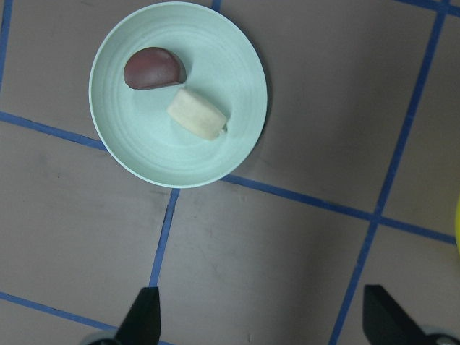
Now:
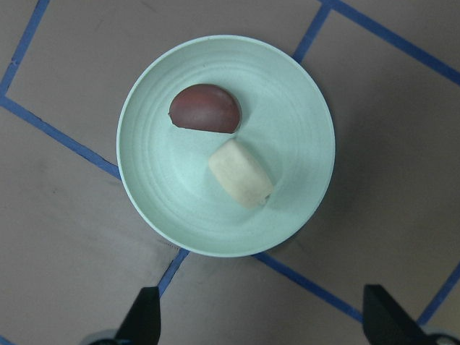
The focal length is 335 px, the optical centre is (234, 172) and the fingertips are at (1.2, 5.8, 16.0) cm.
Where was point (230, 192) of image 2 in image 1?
[195, 134]
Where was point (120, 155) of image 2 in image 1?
[99, 129]
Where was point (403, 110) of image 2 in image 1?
[312, 24]
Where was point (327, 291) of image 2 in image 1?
[298, 192]
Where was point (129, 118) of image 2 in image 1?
[96, 96]
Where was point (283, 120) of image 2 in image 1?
[220, 61]
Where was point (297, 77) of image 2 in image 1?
[217, 21]
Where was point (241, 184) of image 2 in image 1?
[200, 122]
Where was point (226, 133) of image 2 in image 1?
[176, 84]
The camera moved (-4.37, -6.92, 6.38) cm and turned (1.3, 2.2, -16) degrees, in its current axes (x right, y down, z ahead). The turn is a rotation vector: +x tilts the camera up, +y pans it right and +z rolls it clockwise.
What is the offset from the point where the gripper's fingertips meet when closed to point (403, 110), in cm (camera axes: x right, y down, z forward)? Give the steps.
Same point in image 1: (312, 24)
Lens distortion: small
Without the rotation = (312, 24) rotated by (-1.3, -2.2, 16) degrees = (334, 59)
Shift in x = 334 - 403 = -69 px
Pixels from centre = 334 - 234 = 100 px
Depth = (focal length × move right - pixels from centre × move ahead) / shift = (335 × (-4.37) - 100 × 6.38) / (-69) = (-1463.95 - 638) / (-69) = -2101.95 / (-69) = 30.5 cm
Right of the camera = (x - centre x) × depth / focal length = (403 - 234) × 30.5 / 335 = 15.4 cm
Down from the camera = (y - centre y) × depth / focal length = (110 - 172) × 30.5 / 335 = -5.6 cm
Offset = (right, down, depth) - fingertips = (15.4, -5.6, 30.5) - (1.2, 5.8, 16.0) = (14.2, -11.4, 14.5) cm
Between the fingers? no
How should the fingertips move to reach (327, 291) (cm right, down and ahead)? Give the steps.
Same point in image 1: (298, 192)
Lens distortion: small
Without the rotation = (298, 192) rotated by (-1.3, -2.2, 16) degrees = (276, 214)
Shift in y = 214 - 291 = -77 px
Pixels from centre = 214 - 172 = 42 px
Depth = (focal length × move down - pixels from centre × move ahead) / shift = (335 × (-6.92) - 42 × 6.38) / (-77) = (-2318.2 - 267.96) / (-77) = -2586.16 / (-77) = 33.6 cm
Right of the camera = (x - centre x) × depth / focal length = (327 - 234) × 33.6 / 335 = 9.3 cm
Down from the camera = (y - centre y) × depth / focal length = (291 - 172) × 33.6 / 335 = 11.9 cm
Offset = (right, down, depth) - fingertips = (9.3, 11.9, 33.6) - (1.2, 5.8, 16.0) = (8.1, 6.1, 17.6) cm
Between the fingers? no
